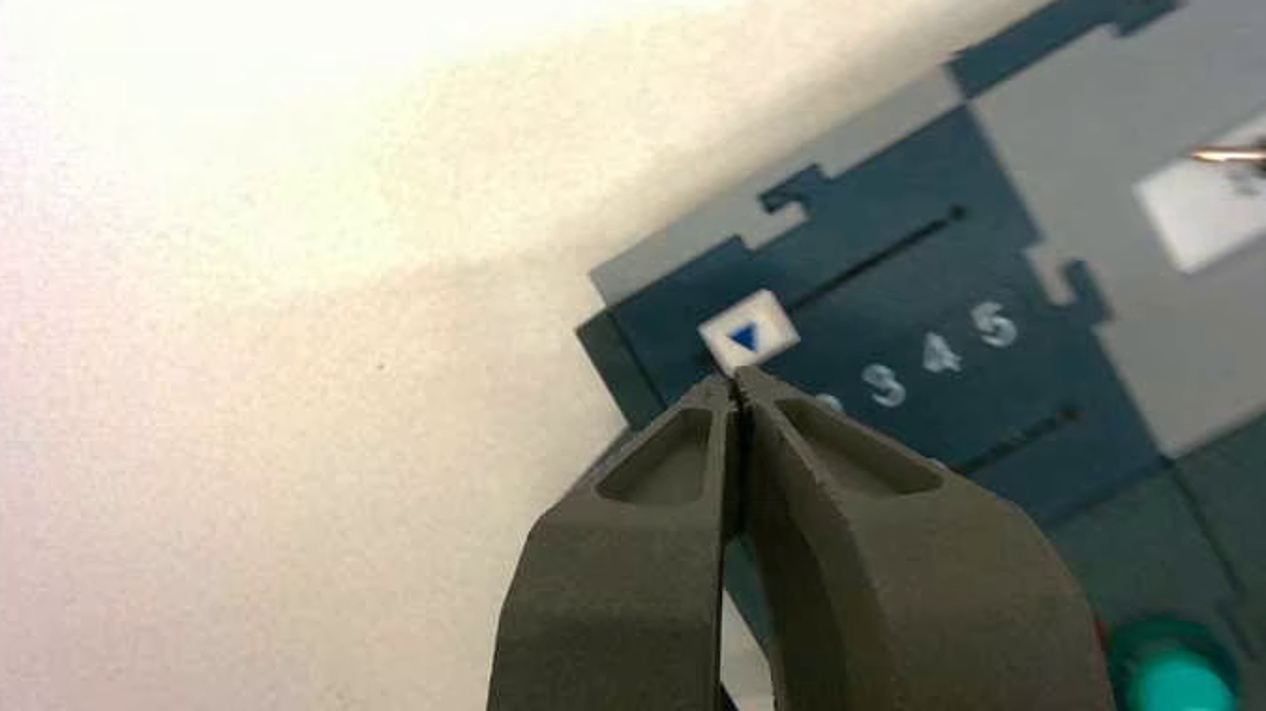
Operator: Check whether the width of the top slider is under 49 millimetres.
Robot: Yes.
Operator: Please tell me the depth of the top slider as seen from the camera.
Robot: About 195 millimetres.
